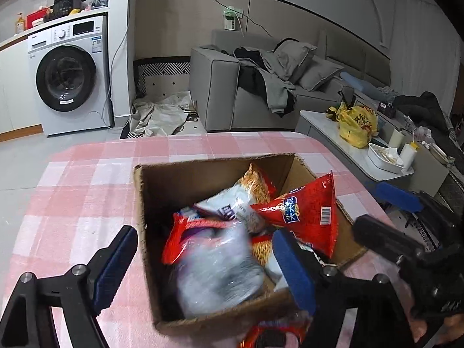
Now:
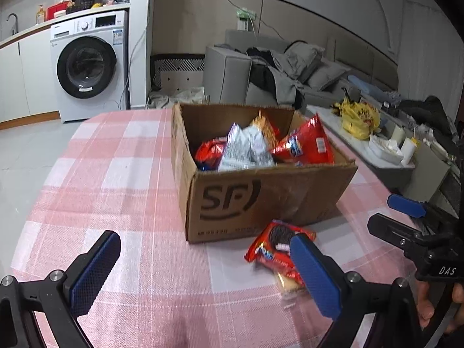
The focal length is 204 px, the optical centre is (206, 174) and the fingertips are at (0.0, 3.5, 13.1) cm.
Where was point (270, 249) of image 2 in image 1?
out of view
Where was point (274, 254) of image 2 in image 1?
out of view
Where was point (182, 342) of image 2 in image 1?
out of view
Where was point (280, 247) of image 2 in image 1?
out of view
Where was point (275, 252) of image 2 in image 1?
out of view
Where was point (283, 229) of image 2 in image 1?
[272, 331]
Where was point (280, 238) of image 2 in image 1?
[268, 342]
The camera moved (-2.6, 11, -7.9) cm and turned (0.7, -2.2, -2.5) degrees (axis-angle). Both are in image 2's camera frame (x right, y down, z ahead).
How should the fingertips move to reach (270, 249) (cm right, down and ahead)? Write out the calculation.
Match in image 1: out of view, so can't triangulate
Estimated depth ≈ 22.0 cm
Right of the camera ≈ 7.6 cm
Down from the camera ≈ 8.8 cm
Offset = (right, down, depth) - fingertips = (7.6, 8.8, 22.0) - (0.0, 3.5, 13.1) = (7.6, 5.3, 8.9) cm
Is that point where the fingertips would close? no
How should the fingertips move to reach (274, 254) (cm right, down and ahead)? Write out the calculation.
Match in image 1: out of view, so can't triangulate
Estimated depth ≈ 21.5 cm
Right of the camera ≈ 7.9 cm
Down from the camera ≈ 9.3 cm
Offset = (right, down, depth) - fingertips = (7.9, 9.3, 21.5) - (0.0, 3.5, 13.1) = (7.9, 5.8, 8.4) cm
Is that point where the fingertips would close? no
